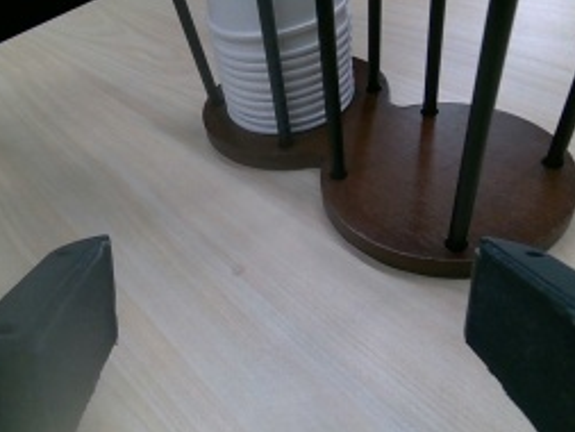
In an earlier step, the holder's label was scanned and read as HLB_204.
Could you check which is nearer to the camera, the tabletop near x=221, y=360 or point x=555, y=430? point x=555, y=430
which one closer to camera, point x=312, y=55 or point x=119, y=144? point x=312, y=55
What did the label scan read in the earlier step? HLB_204
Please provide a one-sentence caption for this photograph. A gripper approaches a brown holder with dark rods standing on a pale wood-grain surface.
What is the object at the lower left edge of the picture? A dark gripper finger
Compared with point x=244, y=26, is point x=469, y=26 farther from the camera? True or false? true
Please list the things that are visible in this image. The image shows a brown wooden base with dark upright rods, a white ridged stack or container, a pale wood-grain surface, and two dark gripper fingers.
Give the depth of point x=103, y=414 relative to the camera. 17.3 cm
